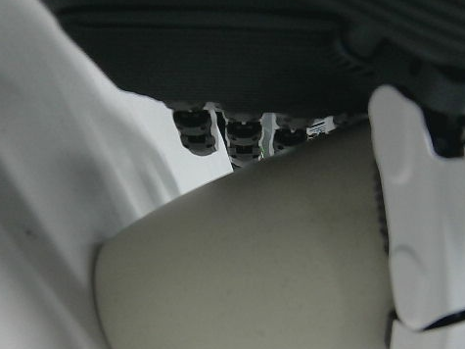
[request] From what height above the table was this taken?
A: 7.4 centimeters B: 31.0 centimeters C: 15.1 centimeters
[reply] A
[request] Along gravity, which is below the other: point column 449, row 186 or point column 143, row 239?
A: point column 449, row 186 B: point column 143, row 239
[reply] B
